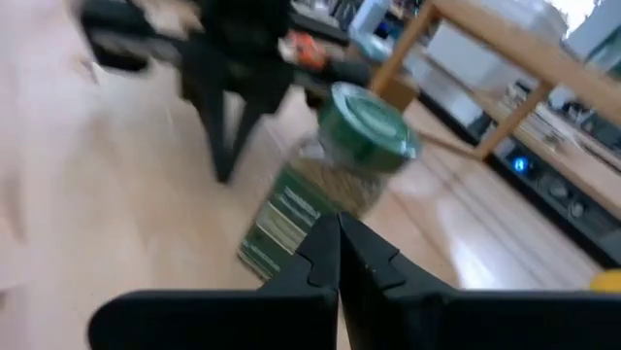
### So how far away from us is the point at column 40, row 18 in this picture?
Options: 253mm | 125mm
253mm

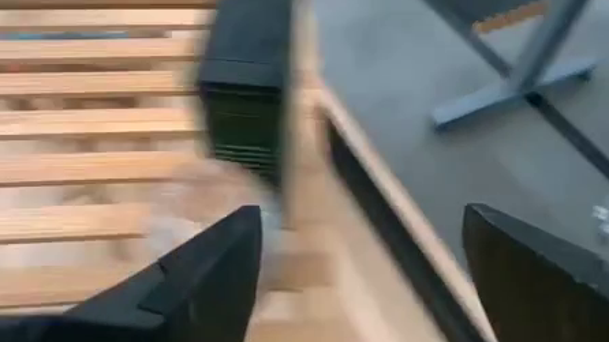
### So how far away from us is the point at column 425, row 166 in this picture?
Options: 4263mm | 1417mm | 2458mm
1417mm

